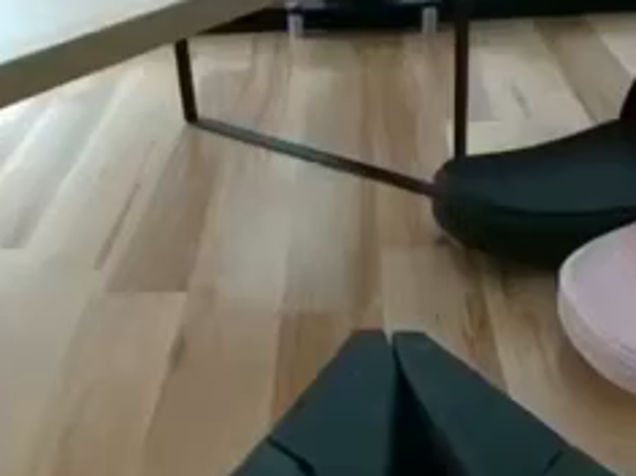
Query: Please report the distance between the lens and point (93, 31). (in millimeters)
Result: 256
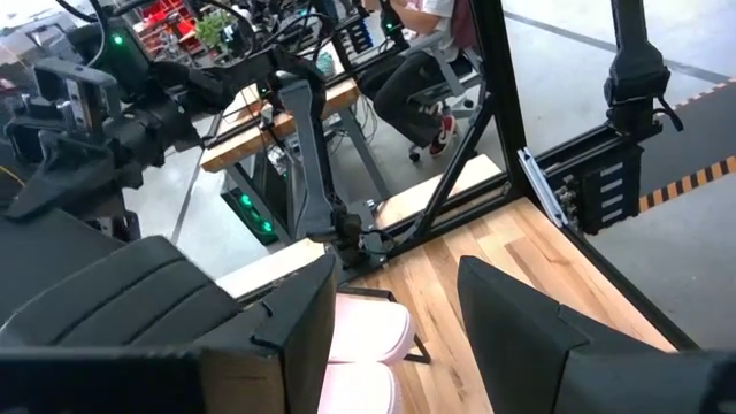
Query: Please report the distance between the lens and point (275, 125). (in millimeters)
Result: 1707
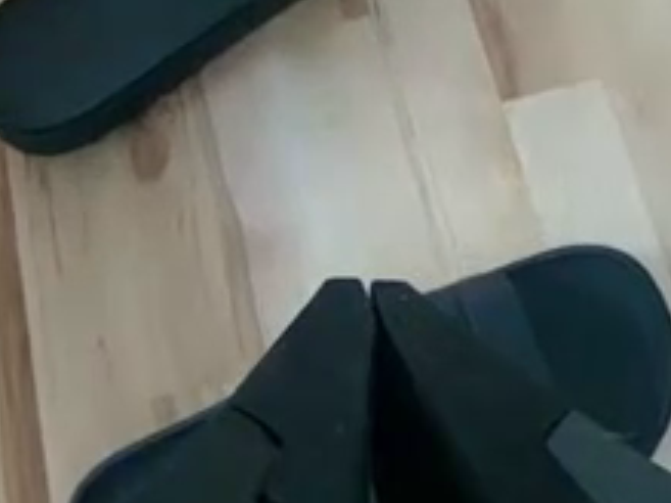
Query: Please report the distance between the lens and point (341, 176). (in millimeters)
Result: 432
